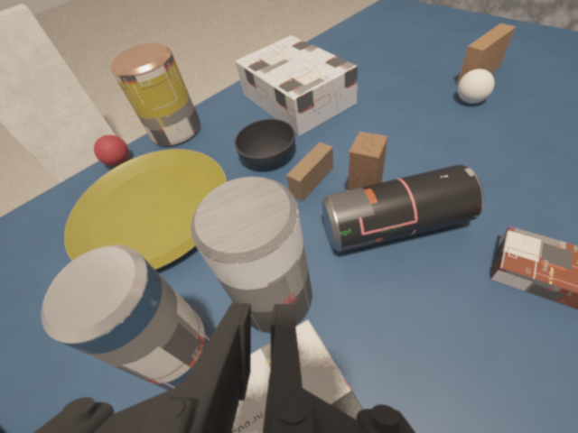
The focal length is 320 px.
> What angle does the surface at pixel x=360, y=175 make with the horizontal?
approximately 90 deg
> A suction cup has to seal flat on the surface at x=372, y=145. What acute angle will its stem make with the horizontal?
approximately 90 deg
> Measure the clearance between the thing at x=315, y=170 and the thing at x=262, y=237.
approximately 8 centimetres
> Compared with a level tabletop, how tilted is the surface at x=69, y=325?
approximately 0 deg
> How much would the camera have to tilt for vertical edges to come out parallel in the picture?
approximately 51 deg
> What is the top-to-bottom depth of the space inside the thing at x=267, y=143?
approximately 2 centimetres
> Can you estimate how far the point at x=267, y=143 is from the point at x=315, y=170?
approximately 10 centimetres
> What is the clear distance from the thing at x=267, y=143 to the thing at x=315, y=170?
approximately 3 centimetres
